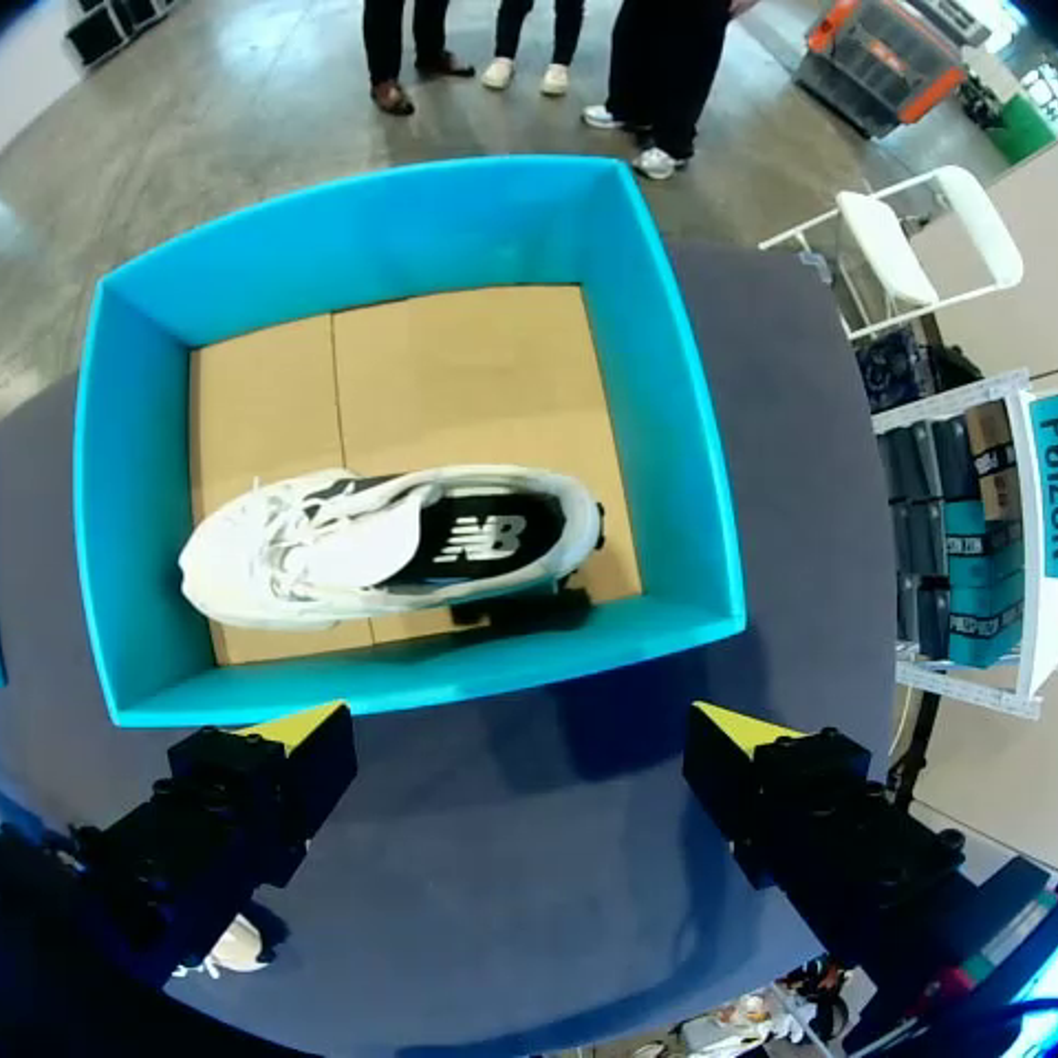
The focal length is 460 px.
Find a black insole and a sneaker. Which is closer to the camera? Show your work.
Black insole: at (479, 538), depth ≈ 29.6 cm
Sneaker: at (322, 549), depth ≈ 23.8 cm
Comparison: 23.8 < 29.6
Closer to the camera: sneaker
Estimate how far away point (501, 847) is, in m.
0.343
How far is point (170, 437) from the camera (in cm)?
29.0
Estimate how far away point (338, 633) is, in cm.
33.0
